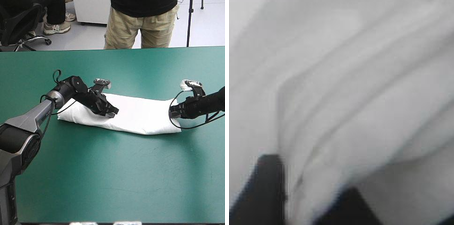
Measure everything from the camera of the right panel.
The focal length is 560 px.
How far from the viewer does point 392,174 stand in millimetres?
134

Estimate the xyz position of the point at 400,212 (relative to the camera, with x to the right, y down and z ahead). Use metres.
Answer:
(0.014, 0.023, 0.137)

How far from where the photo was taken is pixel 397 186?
0.135 meters

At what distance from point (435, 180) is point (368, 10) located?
44 mm

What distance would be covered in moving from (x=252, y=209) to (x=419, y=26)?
0.059m

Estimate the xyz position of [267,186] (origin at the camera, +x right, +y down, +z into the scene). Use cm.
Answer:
(-1.3, 1.3, 10.2)

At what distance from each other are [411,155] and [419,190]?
0.011 meters

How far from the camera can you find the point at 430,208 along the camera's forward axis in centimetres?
13.7

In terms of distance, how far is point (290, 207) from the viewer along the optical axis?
4.04 inches

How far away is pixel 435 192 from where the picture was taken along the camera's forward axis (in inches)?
5.32

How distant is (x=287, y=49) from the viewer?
146 millimetres

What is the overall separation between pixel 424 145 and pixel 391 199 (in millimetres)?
17

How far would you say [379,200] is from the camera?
0.136 m

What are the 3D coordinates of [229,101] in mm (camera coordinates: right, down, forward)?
(-30, -3, 150)

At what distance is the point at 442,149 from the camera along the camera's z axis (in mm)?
133

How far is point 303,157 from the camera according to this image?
11.4 cm
